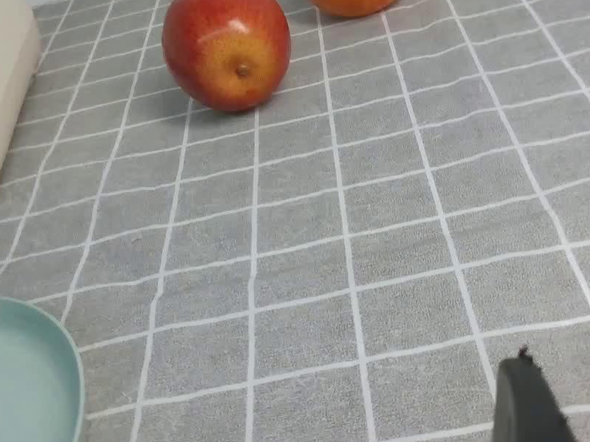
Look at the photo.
**Question:** How much distance separates the camera from the spot at 86,321, in cm? Answer in JSON.
**Answer:** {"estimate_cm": 33.0}

**Question:** Report the depth value at the spot at 122,314. [cm] Answer in JSON.
**Answer:** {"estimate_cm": 32.7}

**Question:** Looking at this photo, what's the depth of the spot at 167,427, in cm? Answer in JSON.
**Answer:** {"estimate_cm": 27.0}

**Question:** Work out how far the spot at 470,79 is from the camera's viewpoint. [cm] Answer in JSON.
**Answer:** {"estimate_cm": 40.3}

**Question:** What depth would a depth sensor at the camera report for the spot at 352,175, in cm? Answer in JSON.
**Answer:** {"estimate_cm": 36.2}

